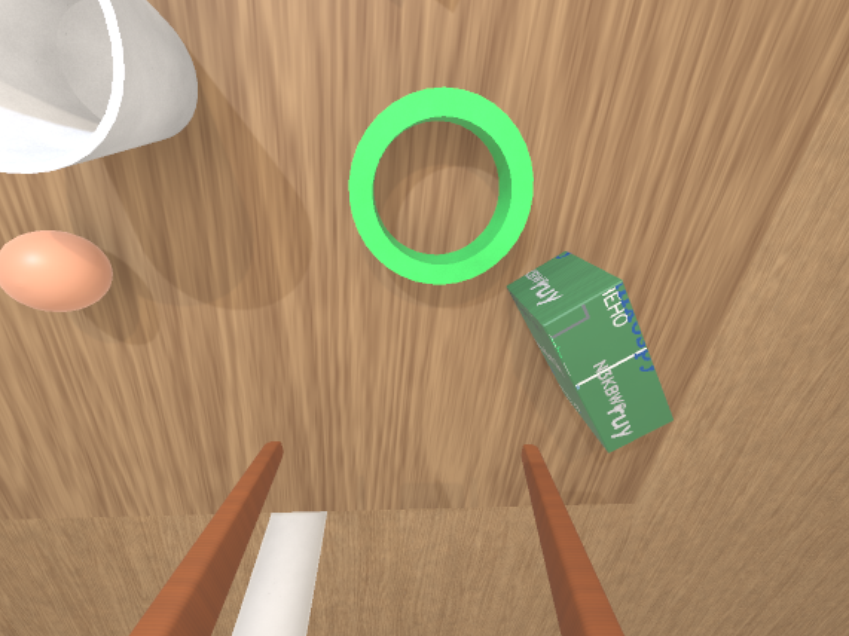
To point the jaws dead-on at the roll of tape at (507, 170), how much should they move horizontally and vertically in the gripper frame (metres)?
0.050 m to the right / 0.070 m up

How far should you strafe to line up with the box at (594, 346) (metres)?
0.098 m to the right

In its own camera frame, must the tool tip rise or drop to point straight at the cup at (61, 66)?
up

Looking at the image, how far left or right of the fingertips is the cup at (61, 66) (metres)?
0.167 m to the left

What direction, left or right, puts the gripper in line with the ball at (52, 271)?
left

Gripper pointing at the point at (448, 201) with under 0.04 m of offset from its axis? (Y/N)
N

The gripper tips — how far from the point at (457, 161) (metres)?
0.165 m

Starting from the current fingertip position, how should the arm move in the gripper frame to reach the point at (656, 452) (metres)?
0.218 m to the right / 0.177 m down / 0.152 m forward

